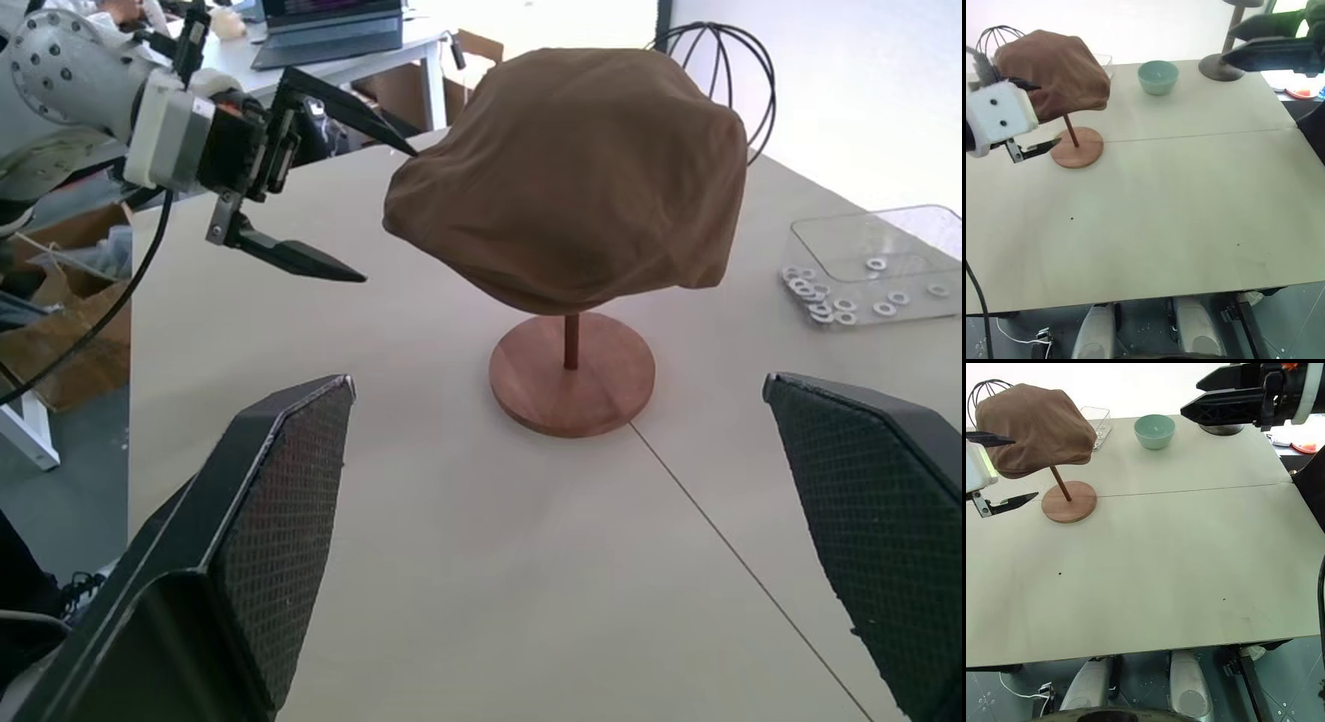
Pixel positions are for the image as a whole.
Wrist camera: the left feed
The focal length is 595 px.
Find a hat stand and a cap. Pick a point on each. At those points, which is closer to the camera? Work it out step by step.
Hat stand: at (572, 374), depth ~ 52.1 cm
Cap: at (579, 172), depth ~ 33.2 cm
Comparison: 33.2 < 52.1
Answer: cap
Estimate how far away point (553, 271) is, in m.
0.350
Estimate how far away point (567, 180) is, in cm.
33.4
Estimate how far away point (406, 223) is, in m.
0.362
